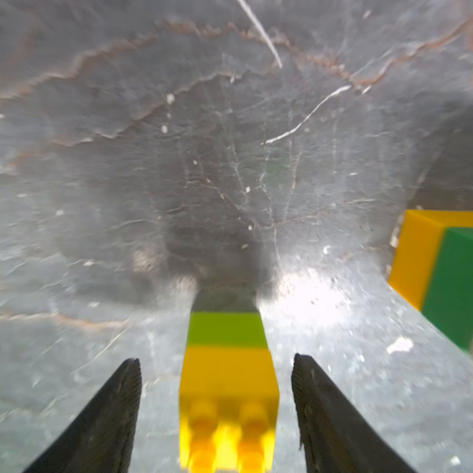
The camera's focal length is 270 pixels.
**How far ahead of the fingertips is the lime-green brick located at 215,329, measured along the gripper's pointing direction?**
It's 16mm.

